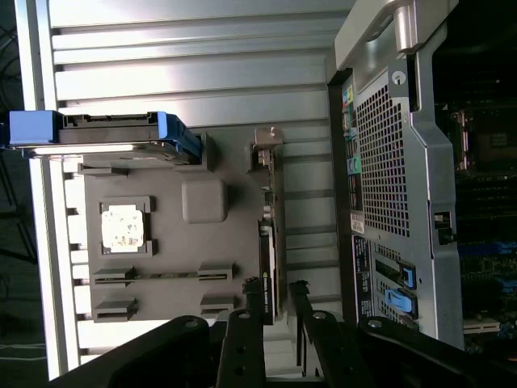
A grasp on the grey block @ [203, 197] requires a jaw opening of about 29 mm.
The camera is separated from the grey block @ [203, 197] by 210 mm.
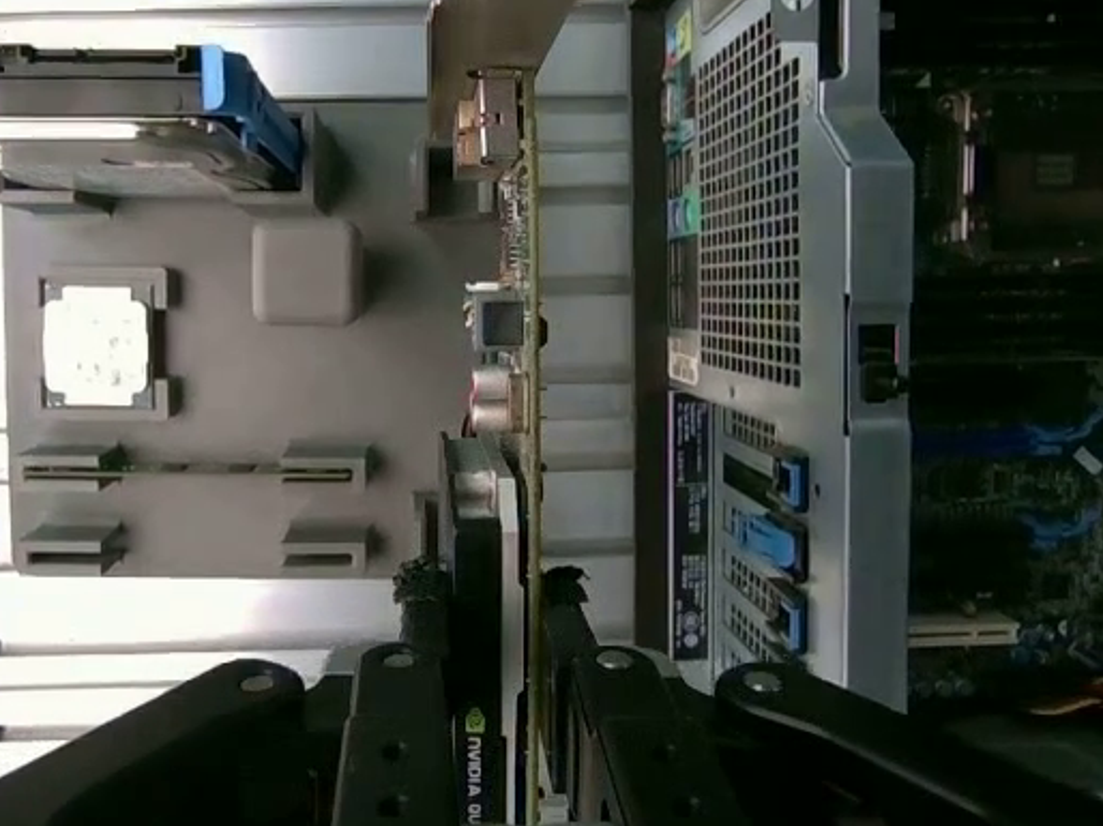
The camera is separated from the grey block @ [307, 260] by 229 mm.
